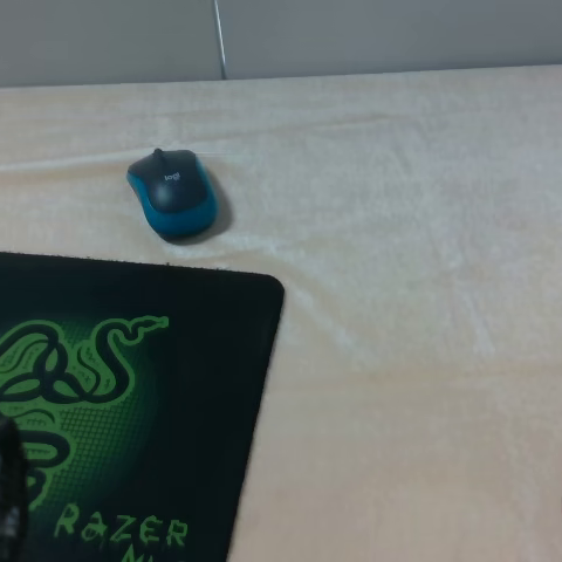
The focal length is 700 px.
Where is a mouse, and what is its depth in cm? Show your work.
Pixel: (170, 182)
Opposite edges: (143, 207), (207, 176)
Apparent span = √((207 − 143)² + (207 − 176)²) = 71 px
Real span ≈ 5.4 cm
Depth = focal length × real span / apparent span = 700 × 5.4 / 71 = 53.2 cm
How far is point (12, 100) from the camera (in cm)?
65.8
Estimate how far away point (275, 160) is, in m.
0.582
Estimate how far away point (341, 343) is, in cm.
45.6
